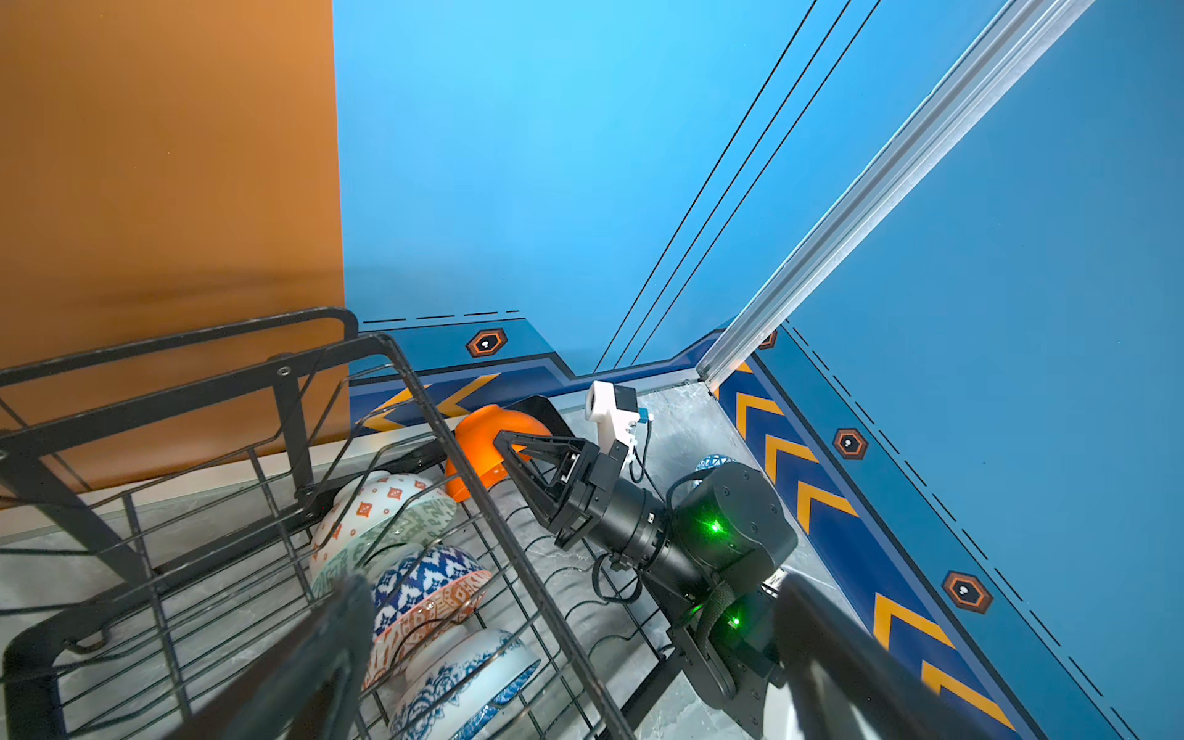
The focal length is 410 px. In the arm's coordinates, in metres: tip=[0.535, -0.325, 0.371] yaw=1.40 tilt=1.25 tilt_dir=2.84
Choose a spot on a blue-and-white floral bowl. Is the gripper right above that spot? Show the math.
Blue-and-white floral bowl: pixel (462, 679)
Going straight down, the gripper lands at: (429, 717)
Gap right in the image ≈ 0.015 m
Gap up in the image ≈ 0.018 m
Image right, in the arm's axes = (cos(yaw), sin(yaw)) = (cos(1.40), sin(1.40)) = (0.170, 0.985)
Image up, in the arm's axes = (-sin(yaw), cos(yaw)) = (-0.985, 0.170)
Move = gap right × image right + gap up × image up = 0.015 × (0.170, 0.985) + 0.018 × (-0.985, 0.170) = (-0.015, 0.018) m
Goal = tip + move = (0.535, -0.325) + (-0.015, 0.018) = (0.520, -0.307) m
Length of the move = √((-0.015)² + 0.018²) = 0.023 m
Lined up (within 0.02 m)? 0.023 ≥ 0.02, so no
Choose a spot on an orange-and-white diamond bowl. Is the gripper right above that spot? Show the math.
Orange-and-white diamond bowl: pixel (378, 506)
Going straight down, the gripper lands at: (429, 717)
Gap right in the image ≈ -0.064 m
Gap up in the image ≈ 0.113 m
Image right, in the arm's axes = (cos(yaw), sin(yaw)) = (cos(1.40), sin(1.40)) = (0.170, 0.985)
Image up, in the arm's axes = (-sin(yaw), cos(yaw)) = (-0.985, 0.170)
Move = gap right × image right + gap up × image up = -0.064 × (0.170, 0.985) + 0.113 × (-0.985, 0.170) = (-0.122, -0.044) m
Goal = tip + move = (0.535, -0.325) + (-0.122, -0.044) = (0.413, -0.369) m
Length of the move = √((-0.122)² + (-0.044)²) = 0.130 m
Lined up (within 0.02 m)? 0.130 ≥ 0.02, so no
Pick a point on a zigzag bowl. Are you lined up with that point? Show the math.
Zigzag bowl: pixel (435, 583)
Going straight down, the gripper lands at: (429, 717)
Gap right in the image ≈ -0.013 m
Gap up in the image ≈ 0.068 m
Image right, in the arm's axes = (cos(yaw), sin(yaw)) = (cos(1.40), sin(1.40)) = (0.170, 0.985)
Image up, in the arm's axes = (-sin(yaw), cos(yaw)) = (-0.985, 0.170)
Move = gap right × image right + gap up × image up = -0.013 × (0.170, 0.985) + 0.068 × (-0.985, 0.170) = (-0.069, -0.001) m
Goal = tip + move = (0.535, -0.325) + (-0.069, -0.001) = (0.466, -0.326) m
Length of the move = √((-0.069)² + (-0.001)²) = 0.069 m
Lined up (within 0.02 m)? 0.069 ≥ 0.02, so no
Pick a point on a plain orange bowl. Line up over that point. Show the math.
Plain orange bowl: pixel (488, 454)
Going straight down, the gripper lands at: (429, 717)
Gap right in the image ≈ 0.011 m
Gap up in the image ≈ 0.177 m
Image right, in the arm's axes = (cos(yaw), sin(yaw)) = (cos(1.40), sin(1.40)) = (0.170, 0.985)
Image up, in the arm's axes = (-sin(yaw), cos(yaw)) = (-0.985, 0.170)
Move = gap right × image right + gap up × image up = 0.011 × (0.170, 0.985) + 0.177 × (-0.985, 0.170) = (-0.172, 0.041) m
Goal = tip + move = (0.535, -0.325) + (-0.172, 0.041) = (0.363, -0.284) m
Length of the move = √((-0.172)² + 0.041²) = 0.177 m
Already lined up (within 0.02 m)? 0.177 ≥ 0.02, so no
